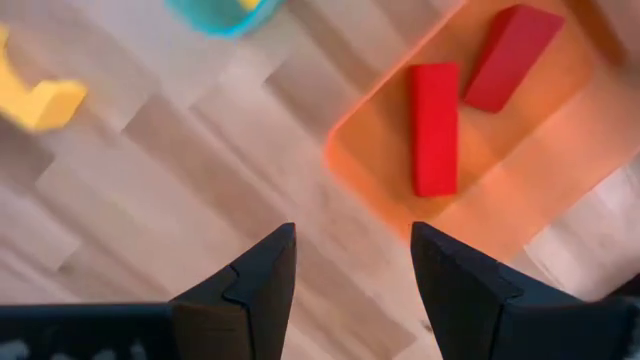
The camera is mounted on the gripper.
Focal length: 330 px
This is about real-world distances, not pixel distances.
I'm wondering how far the spot at pixel x=227, y=112 is from the spot at pixel x=241, y=263.
=> 166 mm
The spot at pixel x=241, y=263 or the spot at pixel x=33, y=310, farther from camera?
=> the spot at pixel x=241, y=263
If I drew a straight line from the spot at pixel x=33, y=310 to the spot at pixel x=404, y=110, how long would it be?
=> 220 mm
Which is the more distant of the spot at pixel x=227, y=112 and the spot at pixel x=622, y=206?
=> the spot at pixel x=622, y=206
Compute the depth of the spot at pixel x=404, y=110 in camera coordinates.
=> 227 mm
Checking: how far is the spot at pixel x=123, y=75 from the spot at pixel x=425, y=106?
=> 196 mm
